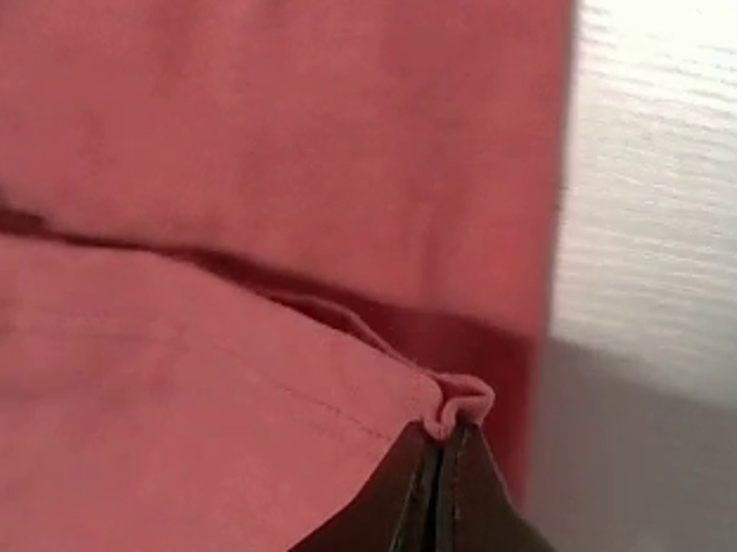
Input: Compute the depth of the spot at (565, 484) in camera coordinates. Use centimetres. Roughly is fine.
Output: Close to 20 centimetres.
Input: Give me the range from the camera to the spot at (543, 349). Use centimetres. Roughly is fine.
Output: I'd say 19 centimetres.
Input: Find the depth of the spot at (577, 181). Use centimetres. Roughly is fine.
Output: Around 18 centimetres.
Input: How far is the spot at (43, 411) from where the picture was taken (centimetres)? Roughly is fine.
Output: Approximately 23 centimetres.
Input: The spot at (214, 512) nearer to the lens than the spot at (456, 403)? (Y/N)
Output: N
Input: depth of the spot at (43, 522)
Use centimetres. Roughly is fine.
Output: Roughly 24 centimetres from the viewpoint.
